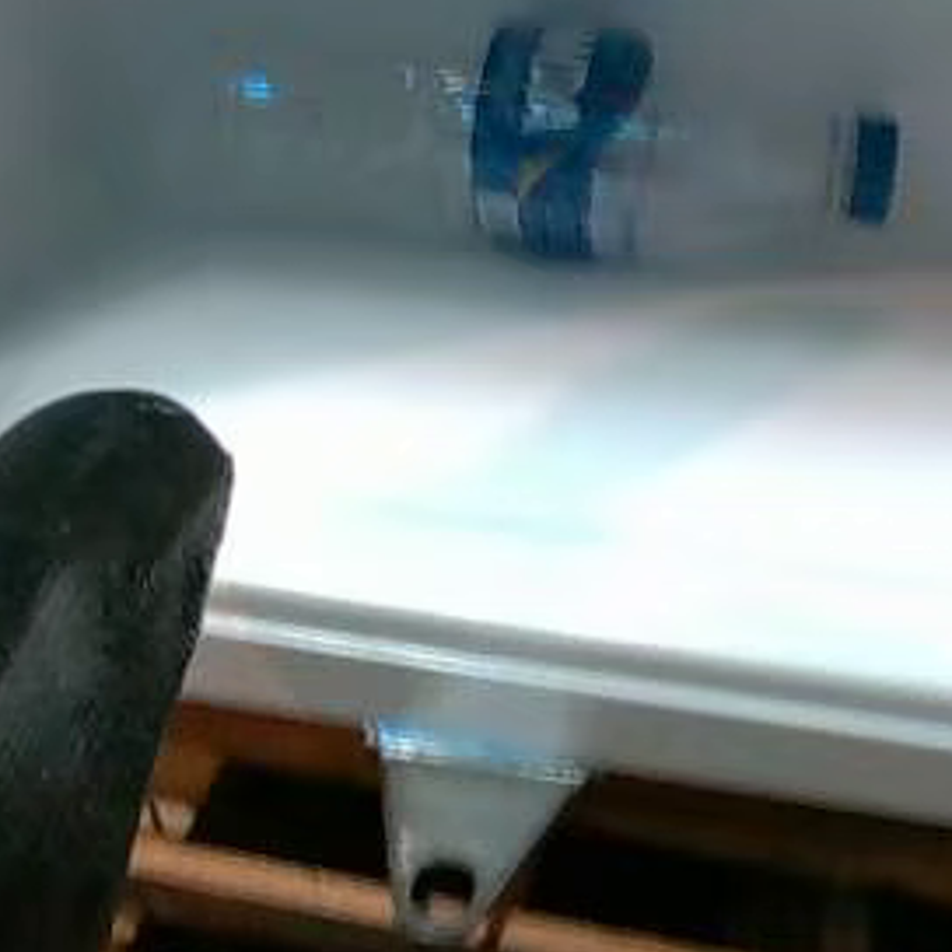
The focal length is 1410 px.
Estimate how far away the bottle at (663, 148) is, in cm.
39.0
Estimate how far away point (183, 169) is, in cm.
42.4
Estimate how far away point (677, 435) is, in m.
0.337
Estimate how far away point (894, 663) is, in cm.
27.4
